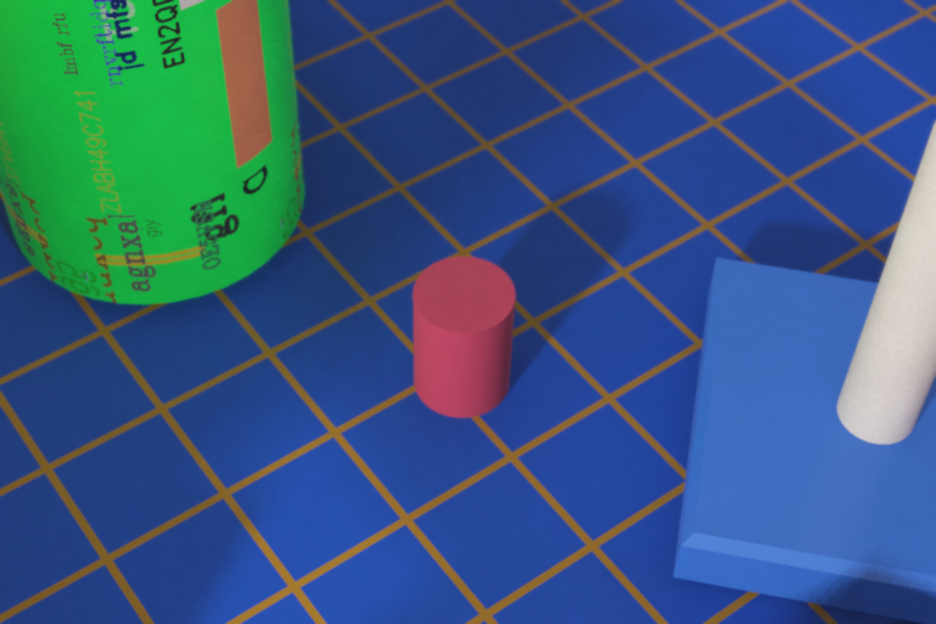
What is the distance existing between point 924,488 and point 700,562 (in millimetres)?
45

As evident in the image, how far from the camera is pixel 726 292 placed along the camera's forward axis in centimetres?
30.4

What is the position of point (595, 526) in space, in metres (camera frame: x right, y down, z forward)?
(0.025, 0.042, 0.283)

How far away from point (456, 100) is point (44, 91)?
123 mm

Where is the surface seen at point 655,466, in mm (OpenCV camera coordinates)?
(38, 31, 293)

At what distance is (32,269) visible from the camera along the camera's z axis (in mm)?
324

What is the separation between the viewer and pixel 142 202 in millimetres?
288

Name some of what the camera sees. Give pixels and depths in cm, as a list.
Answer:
- cylinder (462, 335): 28.0 cm

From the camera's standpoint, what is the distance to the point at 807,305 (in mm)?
302

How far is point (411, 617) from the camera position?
269 mm

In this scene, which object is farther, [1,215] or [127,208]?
[1,215]

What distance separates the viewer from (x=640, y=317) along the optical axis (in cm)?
31.9

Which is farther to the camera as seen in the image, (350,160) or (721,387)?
(350,160)

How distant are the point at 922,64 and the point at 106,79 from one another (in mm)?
216

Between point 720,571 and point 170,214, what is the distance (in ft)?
0.42

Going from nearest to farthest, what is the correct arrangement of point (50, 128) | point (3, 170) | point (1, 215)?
point (50, 128) → point (3, 170) → point (1, 215)

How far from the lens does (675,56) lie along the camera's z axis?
1.240ft

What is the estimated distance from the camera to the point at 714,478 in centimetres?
27.3
